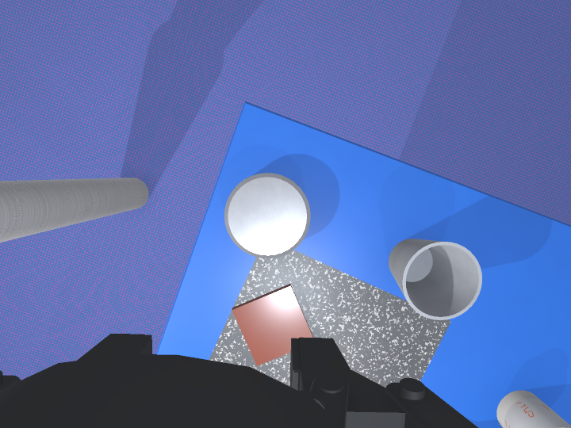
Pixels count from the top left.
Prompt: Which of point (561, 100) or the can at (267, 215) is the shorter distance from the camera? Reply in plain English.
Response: Looks like the can at (267, 215).

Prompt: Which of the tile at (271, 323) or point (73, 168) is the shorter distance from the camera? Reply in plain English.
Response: Looks like the tile at (271, 323).

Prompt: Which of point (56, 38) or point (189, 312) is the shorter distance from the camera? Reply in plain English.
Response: Looks like point (189, 312).

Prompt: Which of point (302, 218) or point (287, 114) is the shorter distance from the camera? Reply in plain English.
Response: Looks like point (302, 218).

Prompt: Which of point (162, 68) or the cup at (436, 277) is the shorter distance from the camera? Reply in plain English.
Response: Looks like the cup at (436, 277).

